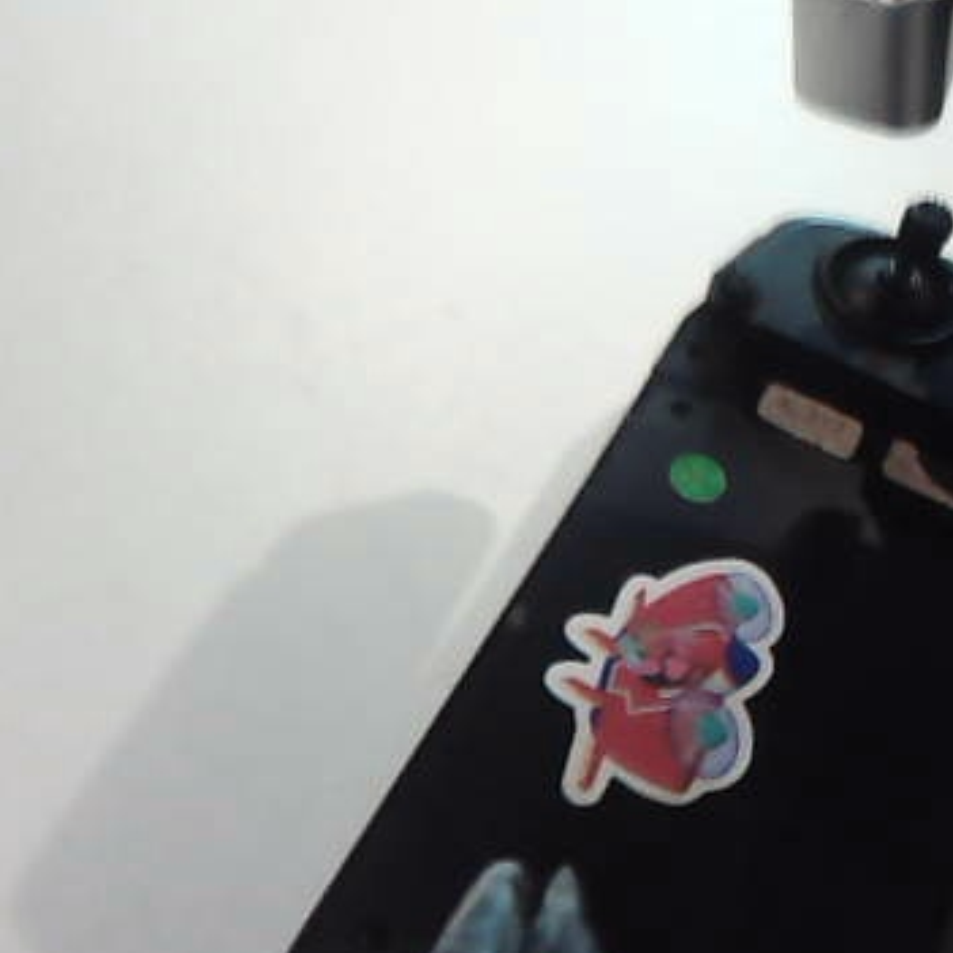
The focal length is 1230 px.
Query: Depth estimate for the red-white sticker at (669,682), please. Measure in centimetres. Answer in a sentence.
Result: The z-distance from the camera to the red-white sticker at (669,682) is 19.0 cm.
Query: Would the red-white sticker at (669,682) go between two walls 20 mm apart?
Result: No
